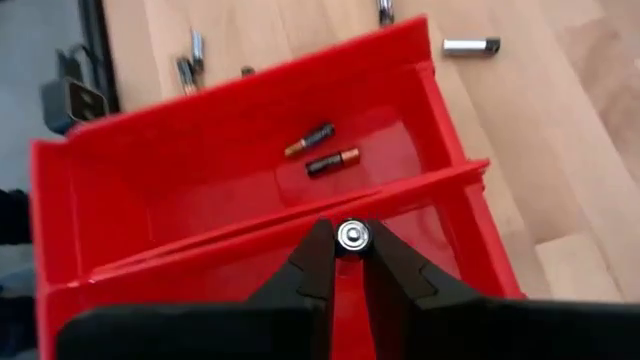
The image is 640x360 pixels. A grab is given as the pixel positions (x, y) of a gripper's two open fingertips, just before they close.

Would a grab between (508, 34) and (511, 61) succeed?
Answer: No

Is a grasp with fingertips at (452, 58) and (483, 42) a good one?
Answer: No

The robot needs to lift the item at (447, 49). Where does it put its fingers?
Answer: [[467, 66], [468, 35]]

